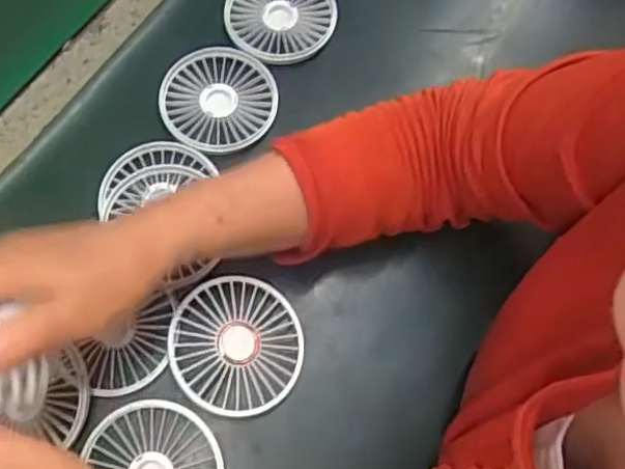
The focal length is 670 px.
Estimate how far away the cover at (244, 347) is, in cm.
44.0
